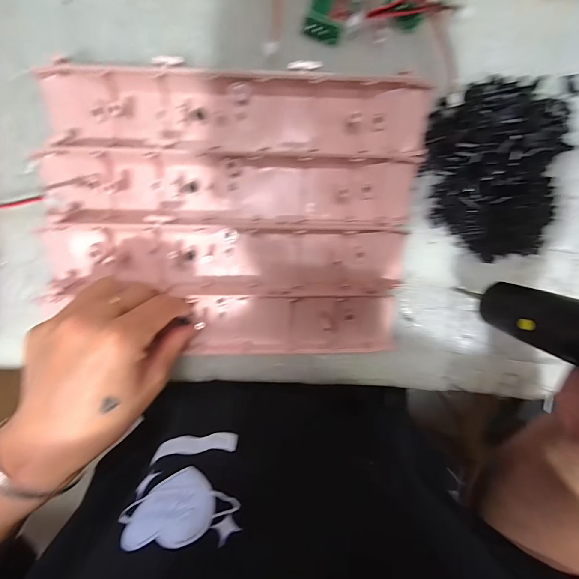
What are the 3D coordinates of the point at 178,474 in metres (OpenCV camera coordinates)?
(-0.064, 0.107, 0.179)

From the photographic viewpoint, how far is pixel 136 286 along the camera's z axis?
0.20 metres

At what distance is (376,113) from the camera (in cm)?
23.5

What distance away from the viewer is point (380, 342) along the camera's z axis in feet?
0.85

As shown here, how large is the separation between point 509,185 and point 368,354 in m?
0.17

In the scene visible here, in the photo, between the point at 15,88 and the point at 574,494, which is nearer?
the point at 574,494

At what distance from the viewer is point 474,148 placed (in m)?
0.23

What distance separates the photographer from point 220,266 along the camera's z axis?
25.1 cm

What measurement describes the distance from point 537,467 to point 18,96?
46.3cm

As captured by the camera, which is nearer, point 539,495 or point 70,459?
point 70,459

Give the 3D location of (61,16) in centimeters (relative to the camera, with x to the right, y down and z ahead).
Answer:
(-16.7, -20.1, 22.7)

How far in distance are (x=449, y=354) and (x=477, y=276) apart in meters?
0.07

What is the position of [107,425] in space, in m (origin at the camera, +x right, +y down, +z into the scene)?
(-0.104, 0.078, 0.177)

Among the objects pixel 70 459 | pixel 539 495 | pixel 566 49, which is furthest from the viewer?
pixel 566 49

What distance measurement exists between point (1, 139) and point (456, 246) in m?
0.37

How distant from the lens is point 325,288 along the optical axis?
247mm

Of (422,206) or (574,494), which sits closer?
(574,494)

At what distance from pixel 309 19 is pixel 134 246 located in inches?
8.36

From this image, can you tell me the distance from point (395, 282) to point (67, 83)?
28.4 centimetres

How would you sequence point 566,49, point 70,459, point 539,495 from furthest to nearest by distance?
point 566,49 > point 539,495 > point 70,459

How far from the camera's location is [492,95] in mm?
238

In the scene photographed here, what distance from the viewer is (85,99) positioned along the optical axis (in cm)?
22.5

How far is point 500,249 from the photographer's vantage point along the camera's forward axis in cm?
25.6
